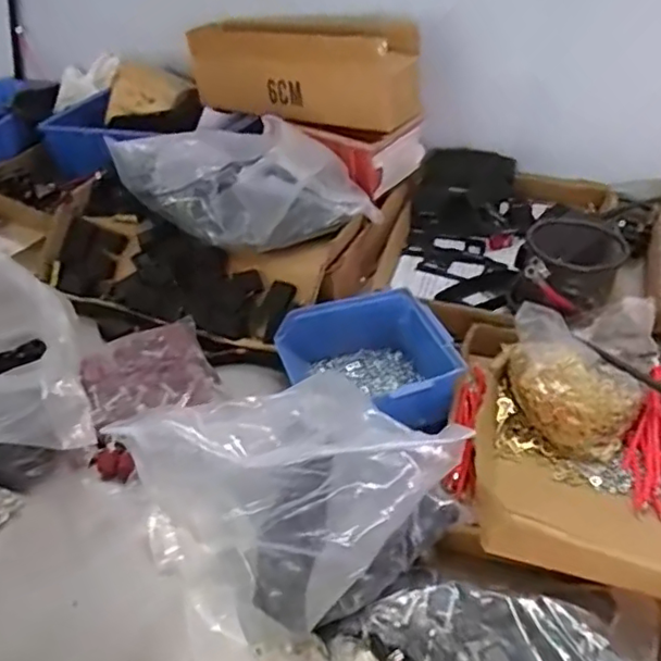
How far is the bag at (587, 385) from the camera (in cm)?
54.7
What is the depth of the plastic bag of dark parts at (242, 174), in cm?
67.7
